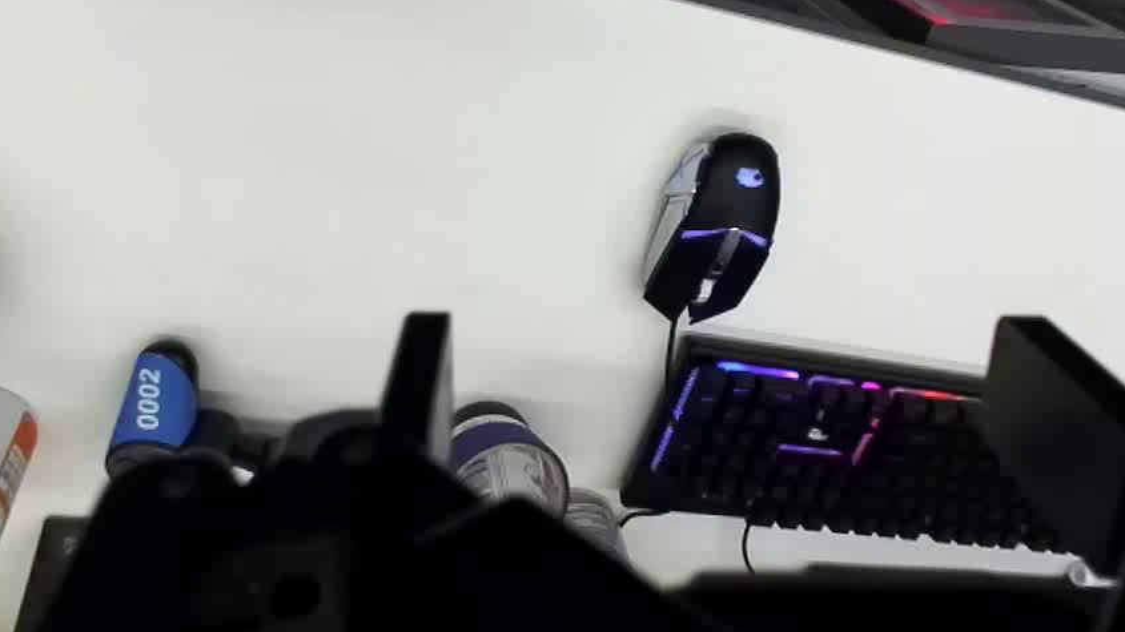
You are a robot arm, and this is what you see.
Question: Suppose two copies of the keyboard seen at (823, 443) slid sideways at the same speed in opposite directions. Which way, left or right, is the one that exits the photo first going?
Answer: right

Question: If this photo were rotated 90 degrees counterclockwise, would the keyboard seen at (823, 443) end up nearer the top or bottom?
Answer: top

